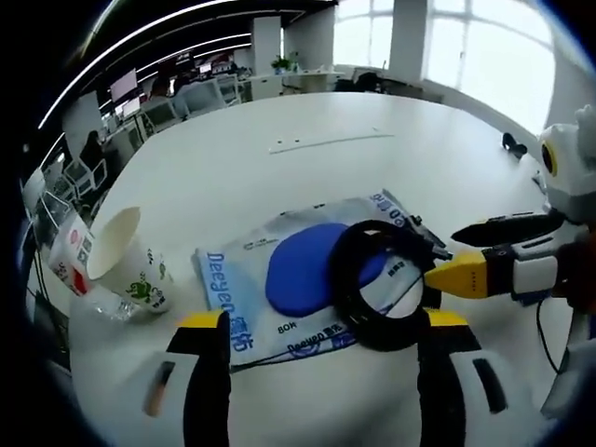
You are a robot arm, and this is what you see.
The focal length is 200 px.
> Distance of point (278, 227) from the lens, in m? Format: JSON
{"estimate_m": 0.191}
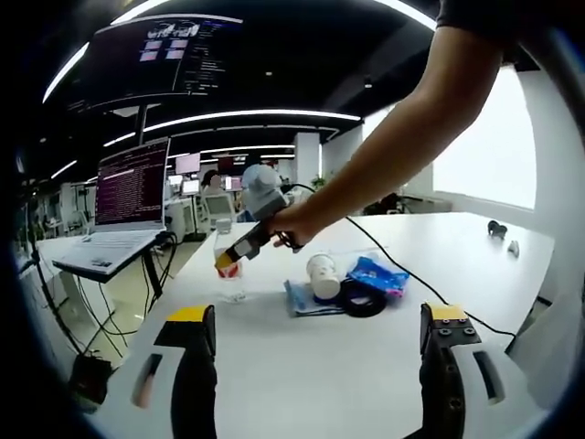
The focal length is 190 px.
> Distance of point (422, 198) from the lens, in m? Format: JSON
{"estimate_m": 2.508}
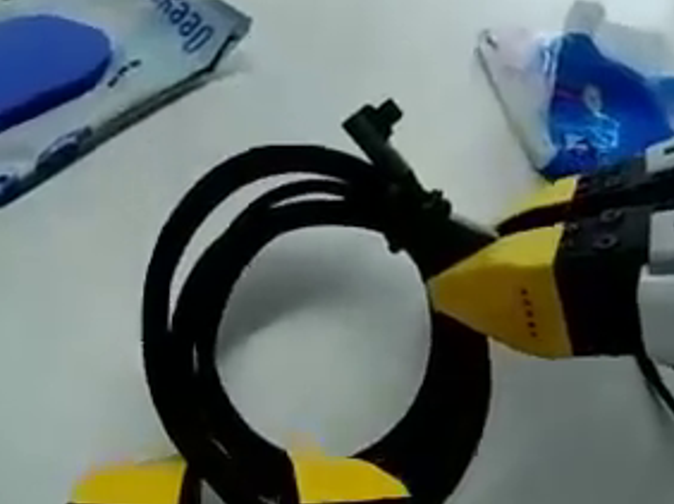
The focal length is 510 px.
> Distance of point (218, 378) from the lens, in m? Format: JSON
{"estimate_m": 0.135}
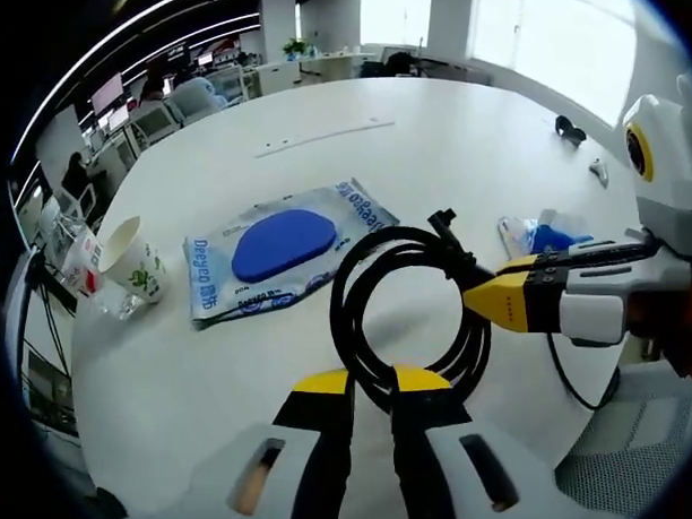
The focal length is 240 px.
> Distance of point (527, 245) from the lens, in m? Format: JSON
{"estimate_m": 0.189}
